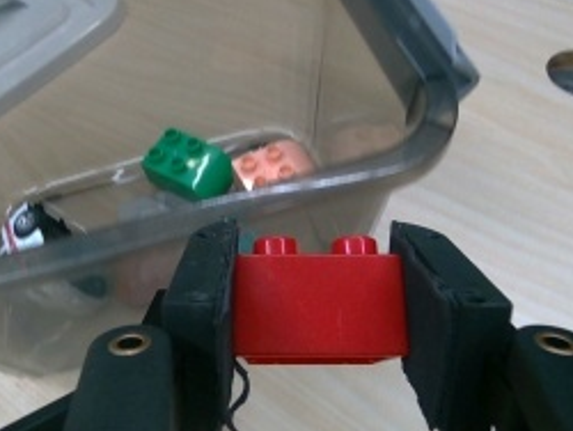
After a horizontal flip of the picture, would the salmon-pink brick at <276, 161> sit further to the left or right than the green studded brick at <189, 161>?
left
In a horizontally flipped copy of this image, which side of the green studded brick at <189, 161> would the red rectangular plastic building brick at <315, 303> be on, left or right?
left
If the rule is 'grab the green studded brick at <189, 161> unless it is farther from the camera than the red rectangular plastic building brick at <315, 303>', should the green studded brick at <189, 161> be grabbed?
no
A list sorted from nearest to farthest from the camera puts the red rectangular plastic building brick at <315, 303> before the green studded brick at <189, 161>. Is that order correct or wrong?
correct
